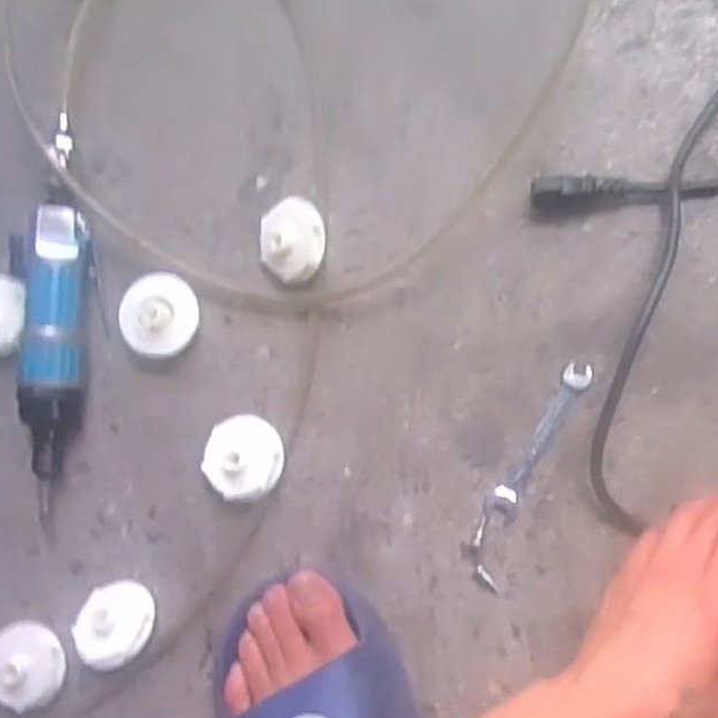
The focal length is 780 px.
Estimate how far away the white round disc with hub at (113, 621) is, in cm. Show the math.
Edges: (114, 582), (114, 671)
Real span across the line of sight ~ 5.9 cm
Span in the image = 671 - 582 = 89 px
Distance from the camera = focal length * real span / span in the image = 780 * 5.9 / 89 = 51.7 cm
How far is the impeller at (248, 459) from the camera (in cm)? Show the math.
Edges: (242, 415), (242, 504)
Real span across the line of sight ~ 6.0 cm
Span in the image = 504 - 415 = 89 px
Distance from the camera = focal length * real span / span in the image = 780 * 6.0 / 89 = 52.6 cm
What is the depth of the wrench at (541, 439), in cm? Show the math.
Edges: (586, 360), (493, 518)
Real span across the line of sight ~ 12.1 cm
Span in the image = sqrt((586 - 493)**2 + (518 - 360)**2) = 183 px
Distance from the camera = focal length * real span / span in the image = 780 * 12.1 / 183 = 51.6 cm
